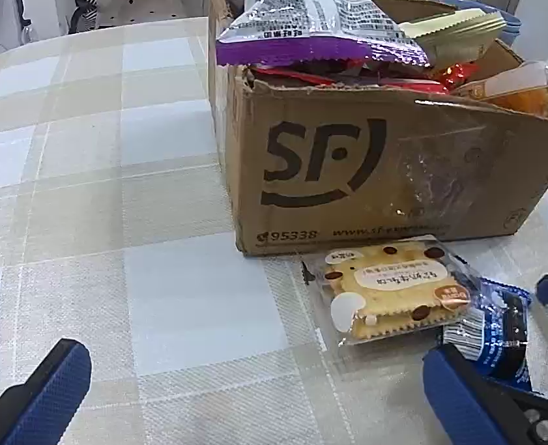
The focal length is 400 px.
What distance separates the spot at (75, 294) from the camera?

roughly 0.246 m

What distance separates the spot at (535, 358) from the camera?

roughly 0.240 m

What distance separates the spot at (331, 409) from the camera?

roughly 0.212 m

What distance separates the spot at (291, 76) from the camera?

roughly 0.198 m

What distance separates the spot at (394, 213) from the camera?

roughly 0.263 m

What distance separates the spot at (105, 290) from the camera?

roughly 0.251 m

